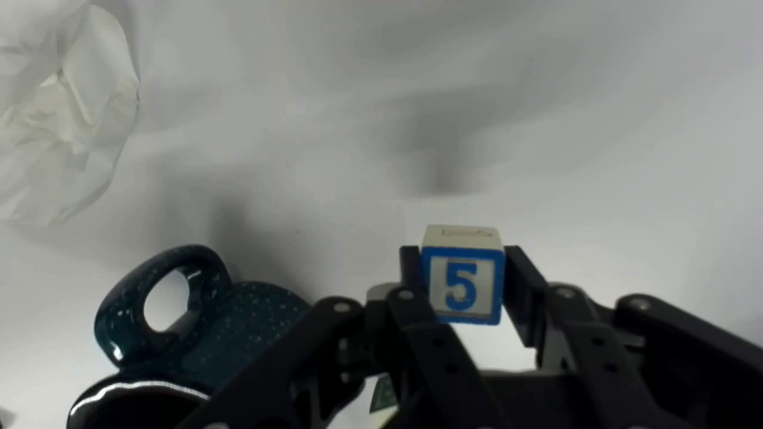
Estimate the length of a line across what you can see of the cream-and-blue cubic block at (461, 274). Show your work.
Physical size ≈ 3.9 cm
Edge pixels: (459, 322), (464, 226)
Size in the image = √((464 − 459)² + (322 − 226)²) = 96 px
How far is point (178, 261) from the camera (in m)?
0.220
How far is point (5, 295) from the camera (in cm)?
30.0
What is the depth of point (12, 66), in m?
0.211
